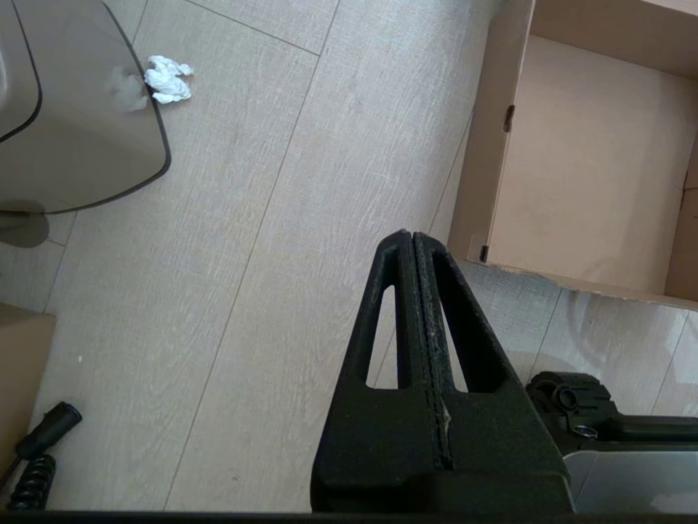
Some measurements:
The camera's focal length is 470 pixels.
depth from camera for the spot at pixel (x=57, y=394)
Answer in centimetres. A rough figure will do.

~61 centimetres.

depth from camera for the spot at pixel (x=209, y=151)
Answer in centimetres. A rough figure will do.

~61 centimetres.

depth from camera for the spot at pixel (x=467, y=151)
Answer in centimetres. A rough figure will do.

~63 centimetres.

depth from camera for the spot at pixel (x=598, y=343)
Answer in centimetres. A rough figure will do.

~68 centimetres.

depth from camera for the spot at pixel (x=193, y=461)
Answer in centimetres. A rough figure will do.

~63 centimetres.

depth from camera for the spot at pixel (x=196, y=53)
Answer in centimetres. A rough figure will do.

~59 centimetres.

